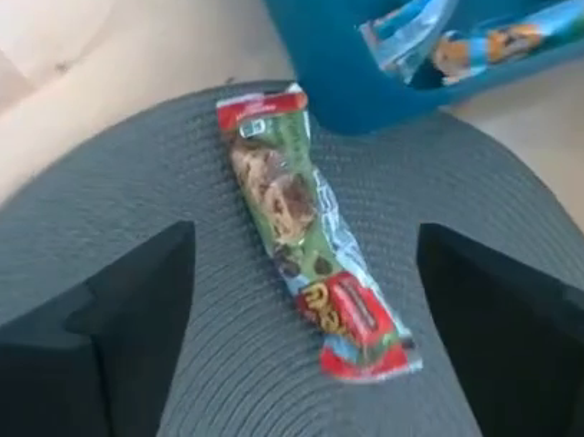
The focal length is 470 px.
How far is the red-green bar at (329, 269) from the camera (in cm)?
19.5
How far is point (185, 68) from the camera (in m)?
0.221
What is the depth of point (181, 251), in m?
0.094
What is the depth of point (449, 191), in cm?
23.7
